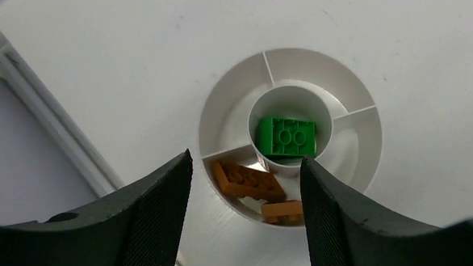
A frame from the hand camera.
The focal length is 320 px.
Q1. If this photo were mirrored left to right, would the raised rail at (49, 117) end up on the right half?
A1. yes

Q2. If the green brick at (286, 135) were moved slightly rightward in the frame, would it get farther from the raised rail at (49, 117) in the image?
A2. yes

